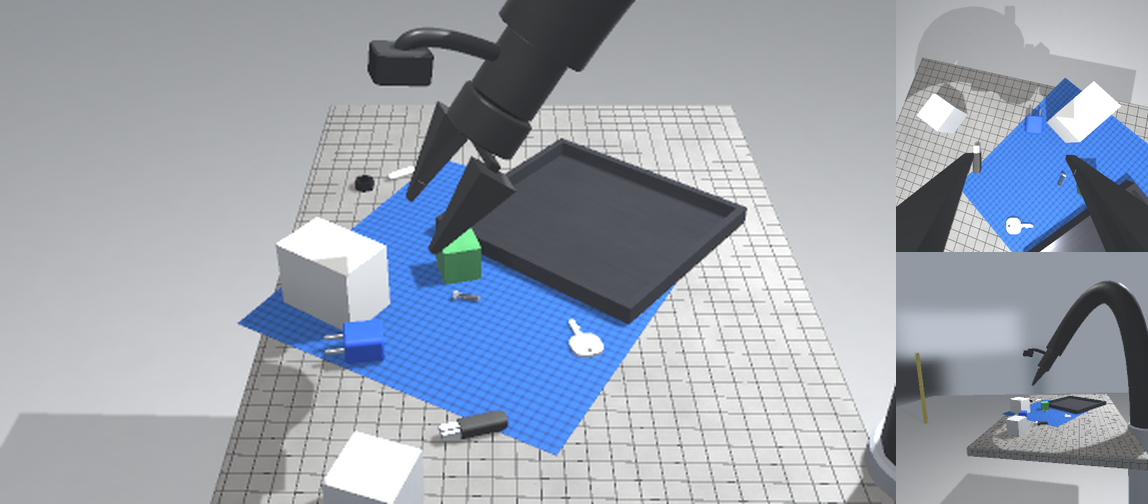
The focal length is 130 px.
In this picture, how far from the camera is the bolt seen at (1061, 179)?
about 24.5 cm
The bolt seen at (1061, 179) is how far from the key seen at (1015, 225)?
about 12.2 cm
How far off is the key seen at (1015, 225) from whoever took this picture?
about 23.5 cm
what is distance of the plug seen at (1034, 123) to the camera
about 24.1 cm
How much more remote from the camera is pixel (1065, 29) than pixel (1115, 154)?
about 96.0 cm
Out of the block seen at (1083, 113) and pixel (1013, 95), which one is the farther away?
pixel (1013, 95)
